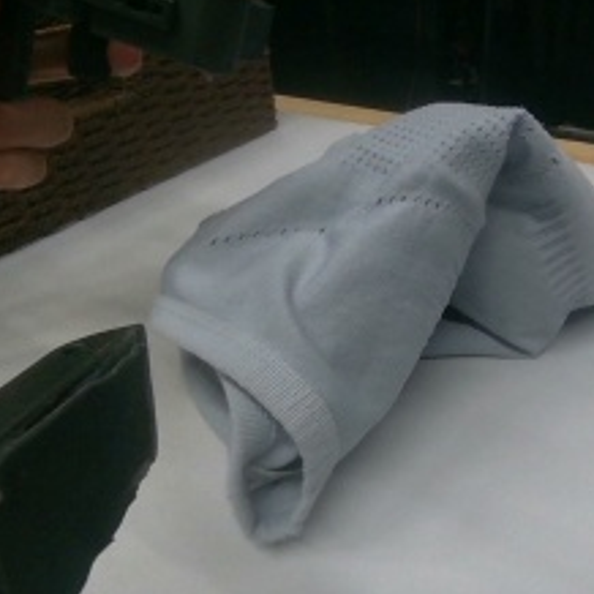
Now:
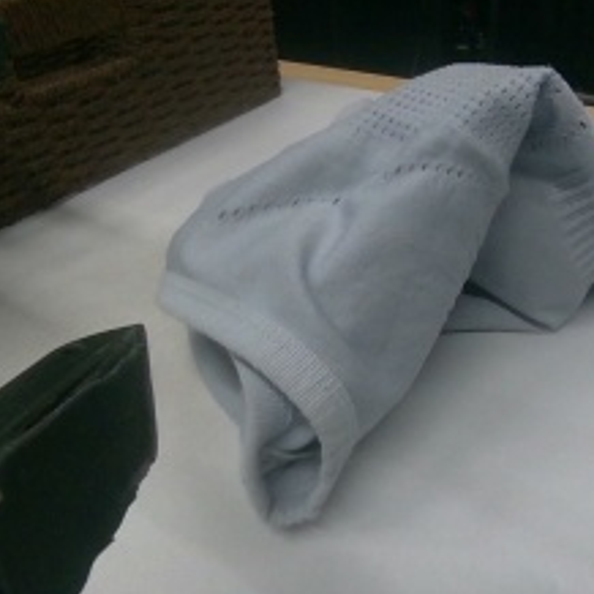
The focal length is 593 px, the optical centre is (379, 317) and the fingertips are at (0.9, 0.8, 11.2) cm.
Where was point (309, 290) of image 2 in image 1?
[293, 313]
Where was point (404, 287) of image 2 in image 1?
[384, 311]
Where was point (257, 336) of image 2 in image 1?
[244, 356]
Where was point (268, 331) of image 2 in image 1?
[254, 351]
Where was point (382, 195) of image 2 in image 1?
[363, 225]
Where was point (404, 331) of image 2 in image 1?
[384, 353]
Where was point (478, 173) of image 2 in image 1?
[455, 204]
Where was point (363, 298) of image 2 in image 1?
[345, 321]
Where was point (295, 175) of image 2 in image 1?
[283, 206]
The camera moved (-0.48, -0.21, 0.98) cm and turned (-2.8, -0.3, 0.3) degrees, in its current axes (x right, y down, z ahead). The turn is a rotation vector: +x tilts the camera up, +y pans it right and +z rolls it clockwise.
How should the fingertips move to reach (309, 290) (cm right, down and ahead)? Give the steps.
Same point in image 1: (293, 313)
Lens distortion: small, but the point shifts too little to triangulate reliably
Depth by eye ≈ 17.3 cm
Right of the camera = (x - centre x) * depth / focal length = (309 - 379) * 17.3 / 593 = -2.0 cm
Down from the camera = (y - centre y) * depth / focal length = (290 - 317) * 17.3 / 593 = -0.8 cm
From the fingertips = (right, down, depth) - fingertips = (-2.0, -0.8, 17.3) - (0.9, 0.8, 11.2) = (-2.9, -1.6, 6.1) cm
Between the fingers? no
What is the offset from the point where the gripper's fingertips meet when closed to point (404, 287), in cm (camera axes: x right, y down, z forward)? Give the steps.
Same point in image 1: (384, 311)
Lens distortion: small
Without the rotation = (384, 311) rotated by (2.8, 0.3, -0.3) degrees = (387, 282)
Shift in x = 387 - 404 = -17 px
Pixels from centre = 387 - 379 = 8 px
Depth = (focal length * move right - pixels from centre * move ahead) / shift = (593 * (-0.48) - 8 * 0.98) / (-17) = (-284.64 - 7.84) / (-17) = -292.48 / (-17) = 17.2 cm
Right of the camera = (x - centre x) * depth / focal length = (404 - 379) * 17.2 / 593 = 0.7 cm
Down from the camera = (y - centre y) * depth / focal length = (287 - 317) * 17.2 / 593 = -0.9 cm
From the fingertips = (right, down, depth) - fingertips = (0.7, -0.9, 17.2) - (0.9, 0.8, 11.2) = (-0.2, -1.7, 6.0) cm
Between the fingers? no
